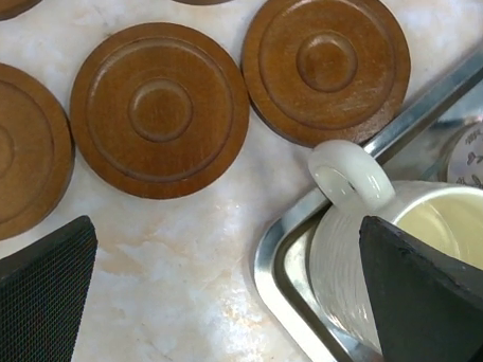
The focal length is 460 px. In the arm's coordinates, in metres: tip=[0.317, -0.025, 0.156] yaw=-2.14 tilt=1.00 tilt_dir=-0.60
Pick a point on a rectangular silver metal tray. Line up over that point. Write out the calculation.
Rectangular silver metal tray: at (267, 258)
Going straight down, the gripper lands at: (215, 228)
Gap right in the image ≈ 0.032 m
Gap up in the image ≈ -0.019 m
Image right, in the arm's axes = (cos(yaw), sin(yaw)) = (cos(-2.14), sin(-2.14)) = (-0.539, -0.842)
Image up, in the arm's axes = (-sin(yaw), cos(yaw)) = (0.842, -0.539)
Move = gap right · image right + gap up · image up = 0.032 · (-0.539, -0.842) + (-0.019) · (0.842, -0.539) = (-0.033, -0.017) m
Goal = tip + move = (0.317, -0.025) + (-0.033, -0.017) = (0.284, -0.042) m
Distance to move = √((-0.033)² + (-0.017)²) = 0.037 m
Lined up before moving (within 0.02 m)? 0.037 ≥ 0.02, so no
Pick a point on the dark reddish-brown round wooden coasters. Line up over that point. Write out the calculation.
Dark reddish-brown round wooden coasters: at (159, 109)
Going straight down, the gripper lands at: (215, 228)
Gap right in the image ≈ -0.035 m
Gap up in the image ≈ 0.073 m
Image right, in the arm's axes = (cos(yaw), sin(yaw)) = (cos(-2.14), sin(-2.14)) = (-0.539, -0.842)
Image up, in the arm's axes = (-sin(yaw), cos(yaw)) = (0.842, -0.539)
Move = gap right · image right + gap up · image up = -0.035 · (-0.539, -0.842) + 0.073 · (0.842, -0.539) = (0.080, -0.010) m
Goal = tip + move = (0.317, -0.025) + (0.080, -0.010) = (0.397, -0.035) m
Distance to move = √(0.080² + (-0.010)²) = 0.081 m
Lined up before moving (within 0.02 m)? 0.081 ≥ 0.02, so no
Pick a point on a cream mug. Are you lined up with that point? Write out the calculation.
Cream mug: at (469, 228)
Going straight down, the gripper lands at: (215, 228)
Gap right in the image ≈ 0.134 m
Gap up in the image ≈ 0.000 m
Image right, in the arm's axes = (cos(yaw), sin(yaw)) = (cos(-2.14), sin(-2.14)) = (-0.539, -0.842)
Image up, in the arm's axes = (-sin(yaw), cos(yaw)) = (0.842, -0.539)
Move = gap right · image right + gap up · image up = 0.134 · (-0.539, -0.842) + 0.000 · (0.842, -0.539) = (-0.072, -0.113) m
Goal = tip + move = (0.317, -0.025) + (-0.072, -0.113) = (0.245, -0.138) m
Distance to move = √((-0.072)² + (-0.113)²) = 0.134 m
Lined up (within 0.02 m)? 0.134 ≥ 0.02, so no
